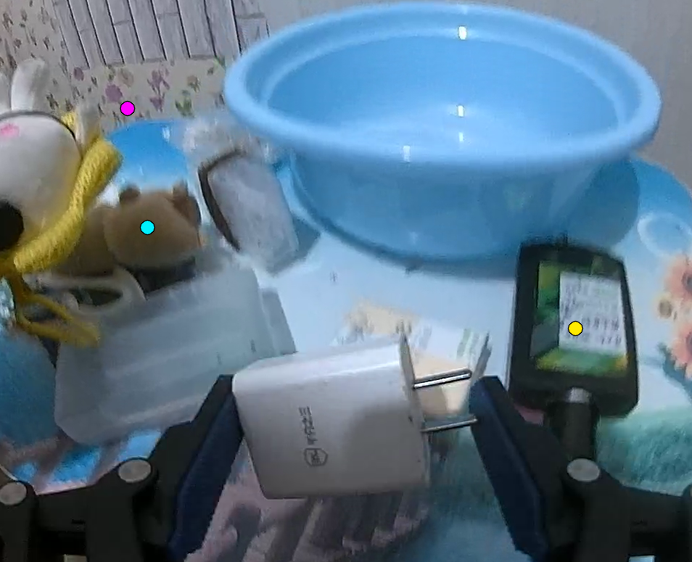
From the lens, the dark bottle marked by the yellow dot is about 18.0 centimeters away.
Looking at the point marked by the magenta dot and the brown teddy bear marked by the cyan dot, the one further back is the point marked by the magenta dot.
